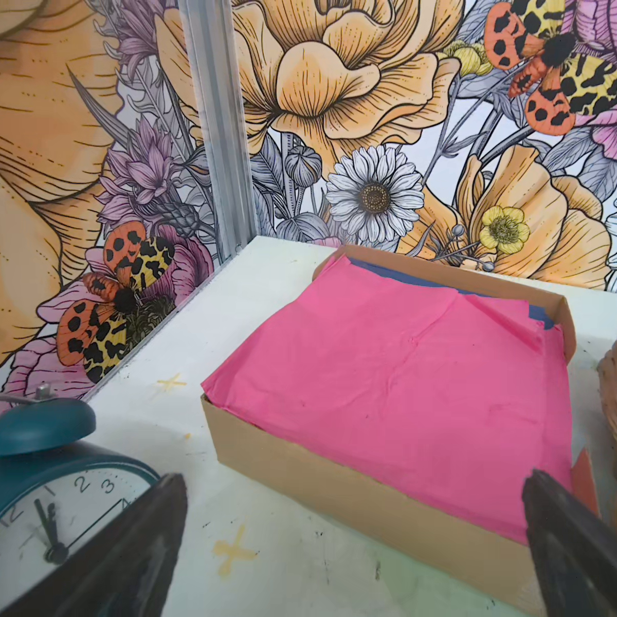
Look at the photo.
- how far left-right is the cardboard box at column 452, row 545 relative to the hand
Answer in m. Positive means right.
= 0.047
- How far is the cardboard box at column 452, row 545 displaced vertically from the end effector's aim, in the end effector frame? Answer in m. Count down as positive.
= 0.084
- Determine the axial distance between the fingertips and the cardboard box at column 452, row 545. Answer in m.
= 0.035
